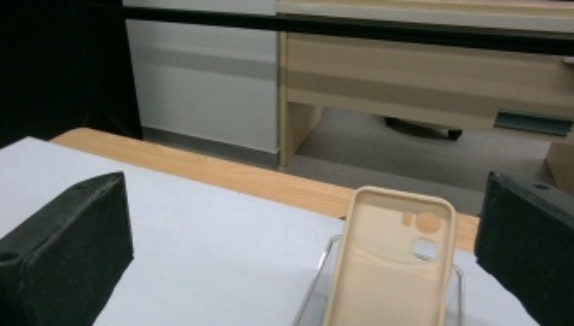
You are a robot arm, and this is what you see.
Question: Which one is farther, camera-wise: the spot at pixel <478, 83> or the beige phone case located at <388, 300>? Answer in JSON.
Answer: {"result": "spot at pixel <478, 83>"}

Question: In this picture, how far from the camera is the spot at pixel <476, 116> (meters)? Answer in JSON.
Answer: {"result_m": 1.349}

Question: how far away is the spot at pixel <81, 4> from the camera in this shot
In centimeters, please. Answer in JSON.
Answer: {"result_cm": 133.4}

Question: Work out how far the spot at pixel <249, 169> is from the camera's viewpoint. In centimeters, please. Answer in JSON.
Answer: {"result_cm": 57.3}

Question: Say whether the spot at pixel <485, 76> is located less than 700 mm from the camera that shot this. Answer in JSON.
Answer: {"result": false}

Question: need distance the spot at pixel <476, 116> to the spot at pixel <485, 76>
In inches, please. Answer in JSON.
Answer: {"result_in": 5.7}

